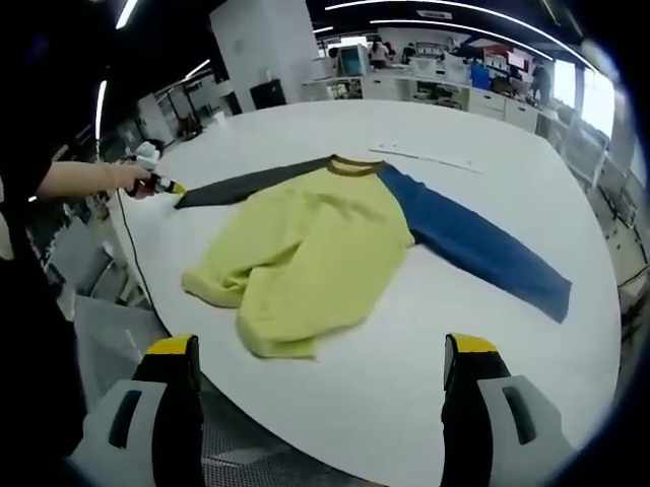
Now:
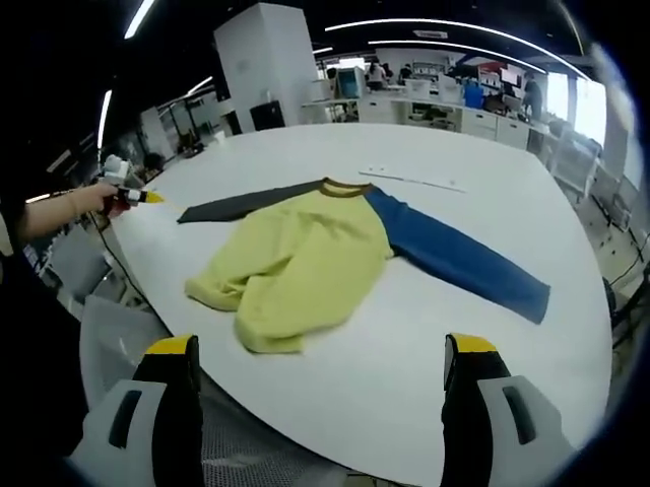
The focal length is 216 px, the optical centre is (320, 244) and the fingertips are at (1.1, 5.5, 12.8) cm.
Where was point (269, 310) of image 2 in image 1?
[276, 308]
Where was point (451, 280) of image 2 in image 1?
[475, 272]
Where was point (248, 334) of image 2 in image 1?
[252, 335]
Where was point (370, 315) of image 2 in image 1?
[390, 312]
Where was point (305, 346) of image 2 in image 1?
[318, 350]
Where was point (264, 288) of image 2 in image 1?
[269, 281]
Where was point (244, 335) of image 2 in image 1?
[248, 336]
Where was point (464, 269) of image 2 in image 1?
[487, 259]
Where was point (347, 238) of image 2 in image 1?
[361, 220]
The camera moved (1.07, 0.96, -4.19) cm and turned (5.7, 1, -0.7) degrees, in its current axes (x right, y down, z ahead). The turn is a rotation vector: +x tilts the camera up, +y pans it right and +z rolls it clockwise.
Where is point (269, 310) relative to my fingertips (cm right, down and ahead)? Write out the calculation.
Match in image 1: (276, 308)
Lens distortion: too large to triangulate
Depth by eye: about 28.6 cm
Right of the camera: about -7.2 cm
Down from the camera: about 9.4 cm
Offset = (right, down, depth) - fingertips = (-7.2, 9.4, 28.6) - (1.1, 5.5, 12.8) = (-8.3, 3.9, 15.8) cm
Between the fingers? no
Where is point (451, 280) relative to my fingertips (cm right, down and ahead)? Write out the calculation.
Match in image 1: (475, 272)
Lens distortion: too large to triangulate
Depth by eye: about 27.6 cm
Right of the camera: about 19.5 cm
Down from the camera: about 5.4 cm
Offset = (right, down, depth) - fingertips = (19.5, 5.4, 27.6) - (1.1, 5.5, 12.8) = (18.4, -0.1, 14.8) cm
Between the fingers? no
